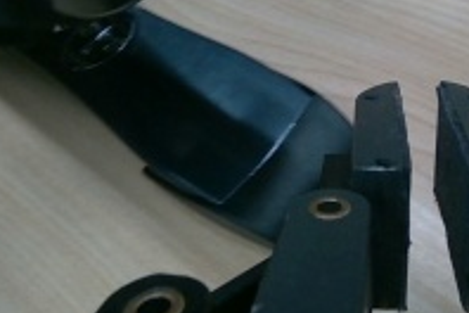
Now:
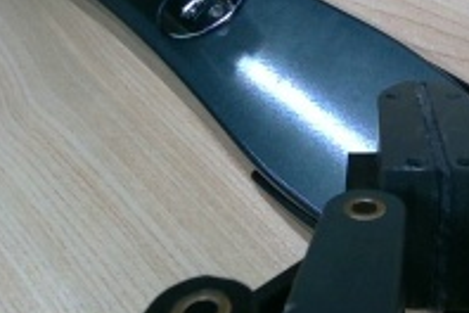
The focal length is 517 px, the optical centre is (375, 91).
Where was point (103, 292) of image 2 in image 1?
[18, 276]
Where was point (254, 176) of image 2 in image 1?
[146, 172]
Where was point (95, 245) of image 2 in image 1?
[11, 241]
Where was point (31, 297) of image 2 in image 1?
out of view
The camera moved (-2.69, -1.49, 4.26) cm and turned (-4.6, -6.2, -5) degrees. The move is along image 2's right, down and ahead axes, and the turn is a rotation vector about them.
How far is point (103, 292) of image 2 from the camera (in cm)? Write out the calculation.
In image 1: (18, 276)
Lens distortion: small
Corrected for the turn = (18, 276) rotated by (4.6, 6.2, 5) degrees = (90, 194)
Shift in y = 194 - 292 = -98 px
Pixels from centre = 194 - 91 = 103 px
Depth = (focal length * move down - pixels from centre * move ahead) / shift = (517 * (-1.49) - 103 * 4.26) / (-98) = (-770.33 - 438.78) / (-98) = -1209.11 / (-98) = 12.3 cm
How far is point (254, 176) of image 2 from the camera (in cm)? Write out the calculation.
In image 1: (146, 172)
Lens distortion: small
Corrected for the turn = (146, 172) rotated by (4.6, 6.2, 5) degrees = (207, 111)
Shift in y = 111 - 176 = -65 px
Pixels from centre = 111 - 91 = 20 px
Depth = (focal length * move down - pixels from centre * move ahead) / shift = (517 * (-1.49) - 20 * 4.26) / (-65) = (-770.33 - 85.2) / (-65) = -855.53 / (-65) = 13.2 cm
